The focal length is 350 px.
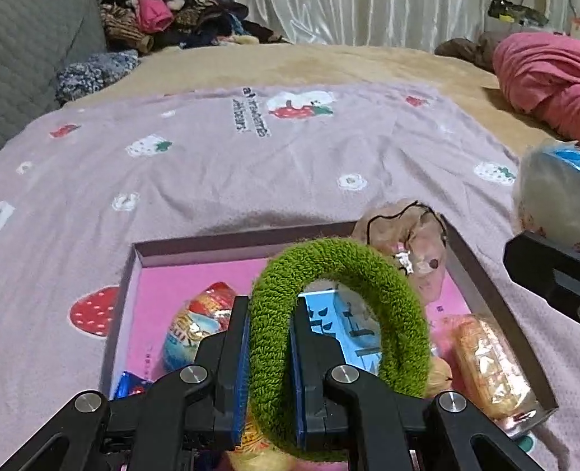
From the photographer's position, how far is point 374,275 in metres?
0.122

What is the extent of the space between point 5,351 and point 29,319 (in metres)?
0.042

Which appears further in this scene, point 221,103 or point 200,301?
point 221,103

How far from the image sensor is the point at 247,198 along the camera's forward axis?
38.3 cm

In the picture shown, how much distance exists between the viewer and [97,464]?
5.2 centimetres

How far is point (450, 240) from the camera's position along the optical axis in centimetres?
31.9

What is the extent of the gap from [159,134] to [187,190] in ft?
0.638

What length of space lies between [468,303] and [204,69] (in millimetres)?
984

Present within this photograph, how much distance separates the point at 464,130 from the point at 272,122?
1.178ft

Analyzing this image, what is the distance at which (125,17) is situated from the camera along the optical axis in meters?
1.228

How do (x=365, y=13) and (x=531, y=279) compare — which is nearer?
(x=531, y=279)

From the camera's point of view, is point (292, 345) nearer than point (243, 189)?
Yes

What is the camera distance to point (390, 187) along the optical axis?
40.2 cm

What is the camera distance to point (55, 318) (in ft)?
0.831

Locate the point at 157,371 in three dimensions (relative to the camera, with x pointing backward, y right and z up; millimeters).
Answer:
(-231, -97, -102)

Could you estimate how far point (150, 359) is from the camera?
238mm

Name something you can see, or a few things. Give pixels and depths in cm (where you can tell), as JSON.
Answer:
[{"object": "lilac strawberry-print blanket", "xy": [223, 159], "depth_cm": 45.6}, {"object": "egg", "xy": [575, 209]}, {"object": "green fuzzy hair ring", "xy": [368, 282]}, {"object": "shallow pink tray", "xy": [150, 260], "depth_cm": 30.5}, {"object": "beige scrunchie", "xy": [413, 237], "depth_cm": 26.7}]

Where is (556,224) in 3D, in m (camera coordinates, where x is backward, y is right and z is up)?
(-0.091, 0.090, 0.002)
